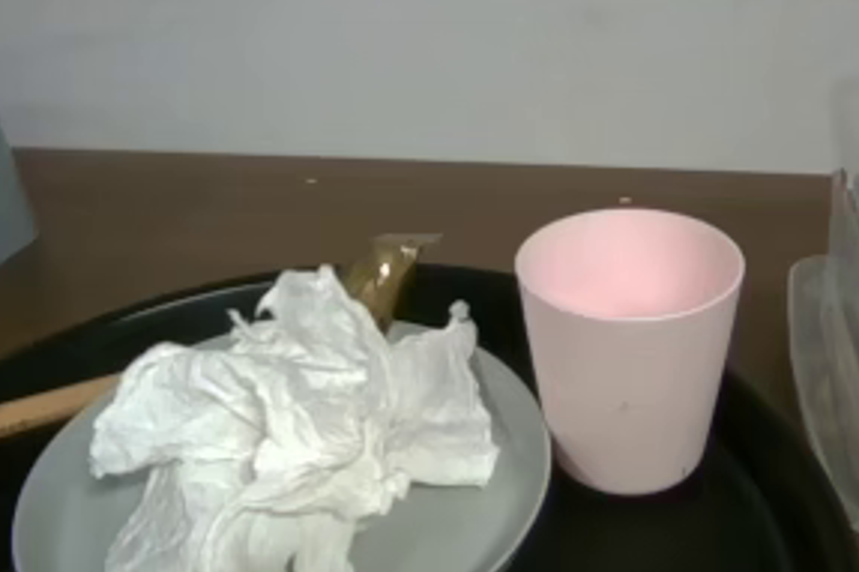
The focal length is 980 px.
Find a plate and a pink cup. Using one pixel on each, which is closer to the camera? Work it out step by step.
Plate: at (435, 546), depth ≈ 33.2 cm
Pink cup: at (627, 271), depth ≈ 36.7 cm
Comparison: 33.2 < 36.7
Answer: plate
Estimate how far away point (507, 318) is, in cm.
44.7
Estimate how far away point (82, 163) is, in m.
0.671
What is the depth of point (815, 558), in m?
0.312
